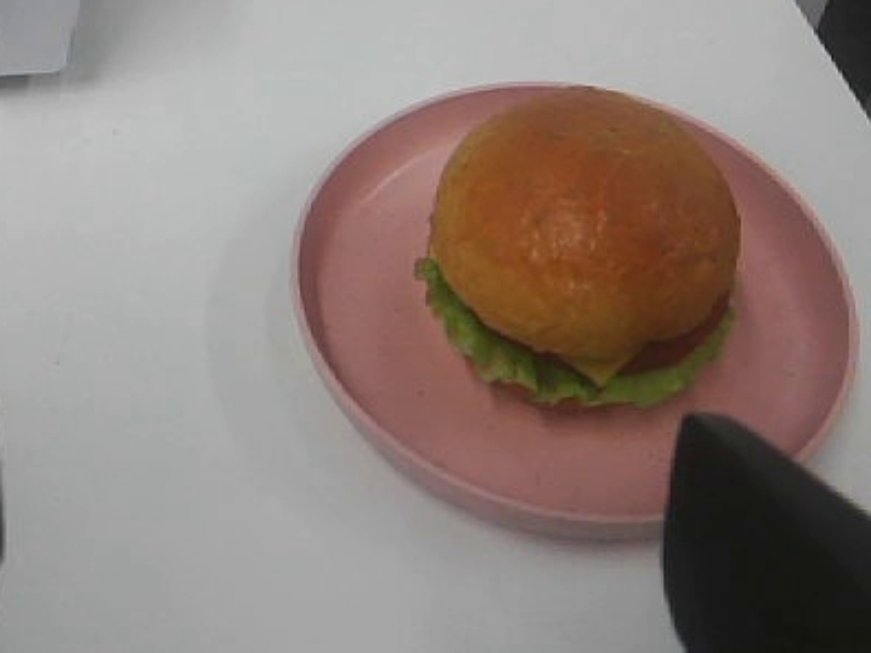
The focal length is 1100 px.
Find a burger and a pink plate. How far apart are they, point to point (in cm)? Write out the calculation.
Burger: pixel (585, 241), depth ≈ 32.0 cm
Pink plate: pixel (375, 338), depth ≈ 40.5 cm
Offset in the image plane ≈ 7.0 cm
Depth offset = 40.5 - 32.0 = 8.5 cm
Total distance = √(offset in the image plane² + depth offset²) = √(7.0² + 8.5²) = 11.0 cm
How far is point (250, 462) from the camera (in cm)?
39.2
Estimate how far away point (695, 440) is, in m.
0.114
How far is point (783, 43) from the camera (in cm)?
52.9
